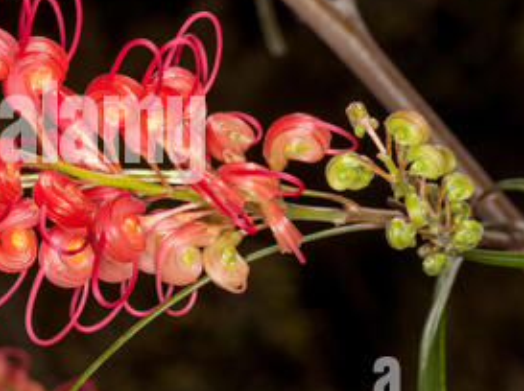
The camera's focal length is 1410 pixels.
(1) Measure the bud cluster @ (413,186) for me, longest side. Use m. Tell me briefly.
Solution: The length of the bud cluster @ (413,186) is about 0.020 m.
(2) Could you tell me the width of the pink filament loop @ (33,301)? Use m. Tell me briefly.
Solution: The pink filament loop @ (33,301) is roughly 0.008 m across.
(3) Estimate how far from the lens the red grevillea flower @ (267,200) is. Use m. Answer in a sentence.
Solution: As far as I can tell, the red grevillea flower @ (267,200) is 0.148 m from the camera.
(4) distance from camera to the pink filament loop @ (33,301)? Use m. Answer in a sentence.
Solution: From where the picture was taken, the pink filament loop @ (33,301) is about 0.188 m away.
